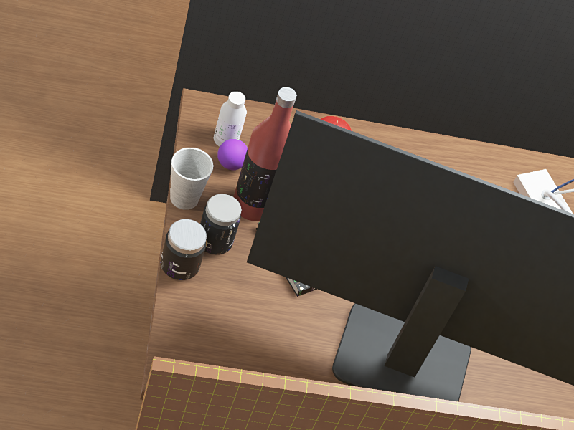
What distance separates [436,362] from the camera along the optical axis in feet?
7.054

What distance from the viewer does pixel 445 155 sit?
2.453m

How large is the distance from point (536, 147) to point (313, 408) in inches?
51.78

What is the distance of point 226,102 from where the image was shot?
228.3cm

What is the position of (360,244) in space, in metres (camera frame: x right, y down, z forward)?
(0.113, 0.045, 1.944)

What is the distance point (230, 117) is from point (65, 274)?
2.576 feet

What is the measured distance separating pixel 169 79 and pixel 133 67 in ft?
0.332

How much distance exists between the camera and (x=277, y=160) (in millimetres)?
2124

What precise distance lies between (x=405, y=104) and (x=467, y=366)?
76.2 centimetres

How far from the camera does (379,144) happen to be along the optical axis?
5.805ft

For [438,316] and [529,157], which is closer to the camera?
[438,316]

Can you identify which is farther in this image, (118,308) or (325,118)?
(118,308)

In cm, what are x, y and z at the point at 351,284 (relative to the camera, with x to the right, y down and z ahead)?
(10.3, 11.2, 202.8)

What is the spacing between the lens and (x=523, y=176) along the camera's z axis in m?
2.424

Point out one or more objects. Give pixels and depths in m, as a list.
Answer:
- bottle (264, 157): 2.120 m
- jar (184, 249): 2.079 m

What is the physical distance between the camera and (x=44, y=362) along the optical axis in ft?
8.965

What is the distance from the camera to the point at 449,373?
7.029ft

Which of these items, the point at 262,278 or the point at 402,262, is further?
the point at 262,278
